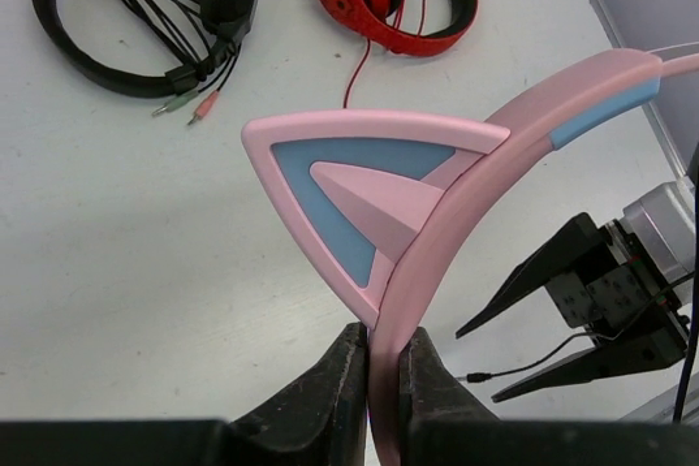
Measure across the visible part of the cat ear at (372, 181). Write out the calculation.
Real size ≈ 3.6 cm
Opposite edges: (281, 116), (426, 219)
Size in the image = √((426 - 281)² + (219 - 116)²) = 178 px
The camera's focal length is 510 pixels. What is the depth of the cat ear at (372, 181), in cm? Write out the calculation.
Depth = focal length · real size / size in the image = 510 · 3.6 / 178 = 10.3 cm
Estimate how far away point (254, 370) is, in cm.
45.1
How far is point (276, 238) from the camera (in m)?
0.484
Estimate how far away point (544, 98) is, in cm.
10.3
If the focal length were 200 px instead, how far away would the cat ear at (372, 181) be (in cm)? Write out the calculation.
Depth = focal length · real size / size in the image = 200 · 3.6 / 178 = 4.0 cm
